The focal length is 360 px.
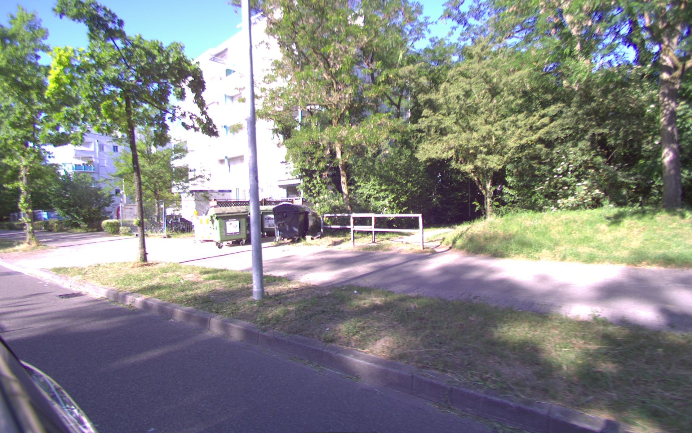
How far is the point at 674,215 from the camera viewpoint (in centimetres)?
929

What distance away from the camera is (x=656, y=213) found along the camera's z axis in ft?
30.7

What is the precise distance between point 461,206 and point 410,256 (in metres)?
14.2

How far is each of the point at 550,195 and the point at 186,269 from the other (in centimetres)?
1358

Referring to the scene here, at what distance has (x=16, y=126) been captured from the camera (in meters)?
14.7

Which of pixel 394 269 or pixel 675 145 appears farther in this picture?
pixel 675 145

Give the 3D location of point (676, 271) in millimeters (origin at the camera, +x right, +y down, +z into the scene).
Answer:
(5635, 923, 6030)

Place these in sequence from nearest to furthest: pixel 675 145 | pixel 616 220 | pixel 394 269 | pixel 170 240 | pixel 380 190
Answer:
pixel 394 269, pixel 616 220, pixel 675 145, pixel 380 190, pixel 170 240

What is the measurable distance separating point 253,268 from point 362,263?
266 centimetres

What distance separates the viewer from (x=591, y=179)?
1278 cm

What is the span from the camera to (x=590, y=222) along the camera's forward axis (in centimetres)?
922

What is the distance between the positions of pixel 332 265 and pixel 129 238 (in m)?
16.6

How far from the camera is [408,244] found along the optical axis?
10.9 meters

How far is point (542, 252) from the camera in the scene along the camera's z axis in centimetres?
811

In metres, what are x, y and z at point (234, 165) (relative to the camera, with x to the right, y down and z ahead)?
(-10.03, -4.54, 33.91)

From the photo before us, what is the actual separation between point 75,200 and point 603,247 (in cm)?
3727

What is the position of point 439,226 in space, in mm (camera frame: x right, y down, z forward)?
(5390, 562, 19607)

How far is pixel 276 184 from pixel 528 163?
1750cm

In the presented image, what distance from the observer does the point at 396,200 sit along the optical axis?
628 inches

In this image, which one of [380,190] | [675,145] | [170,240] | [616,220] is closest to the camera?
[616,220]

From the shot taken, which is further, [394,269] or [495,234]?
[495,234]

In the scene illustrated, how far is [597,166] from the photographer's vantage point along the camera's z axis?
43.7 feet

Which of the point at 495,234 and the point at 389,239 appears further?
the point at 389,239
